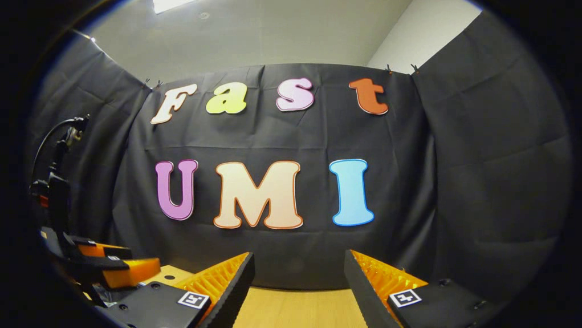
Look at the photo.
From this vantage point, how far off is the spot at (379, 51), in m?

I'd estimate 1.671 metres.

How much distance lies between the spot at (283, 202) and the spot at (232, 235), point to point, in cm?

Around 27.4 centimetres, point to point.

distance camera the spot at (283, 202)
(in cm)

73.2 centimetres.

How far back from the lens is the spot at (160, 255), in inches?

25.5 inches, roughly.

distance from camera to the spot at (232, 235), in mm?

Around 691 millimetres.

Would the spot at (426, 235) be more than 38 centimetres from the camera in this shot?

Yes

